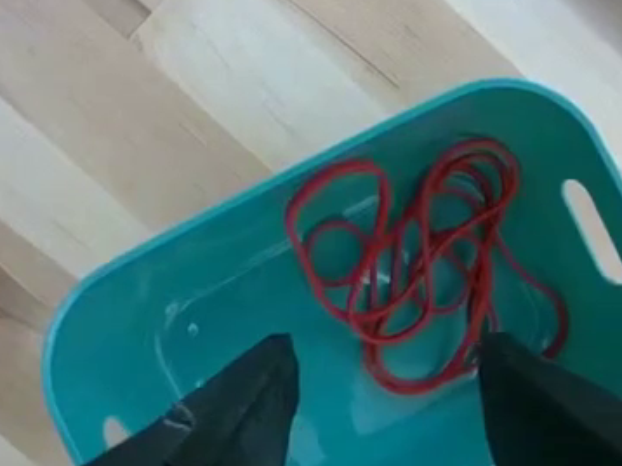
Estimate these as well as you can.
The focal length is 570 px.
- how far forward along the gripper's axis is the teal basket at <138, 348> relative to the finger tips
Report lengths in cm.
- about 6.8cm
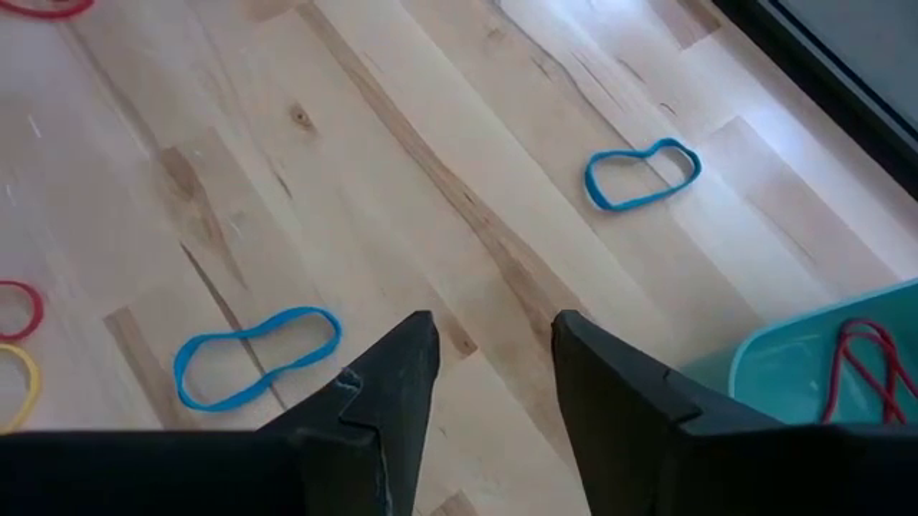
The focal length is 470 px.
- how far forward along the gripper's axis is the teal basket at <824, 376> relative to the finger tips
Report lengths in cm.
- about 10.3cm
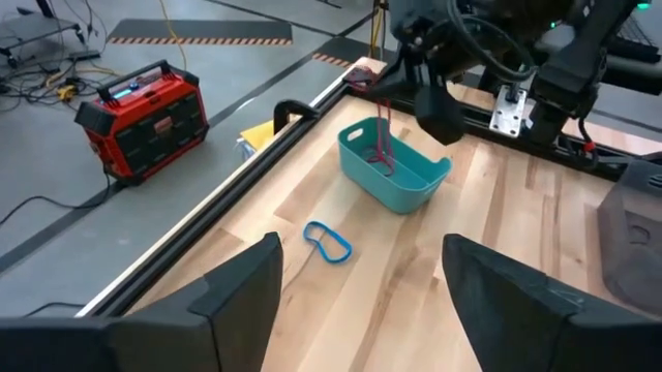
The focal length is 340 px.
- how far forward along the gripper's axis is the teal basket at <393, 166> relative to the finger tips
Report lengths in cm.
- about 41.6cm
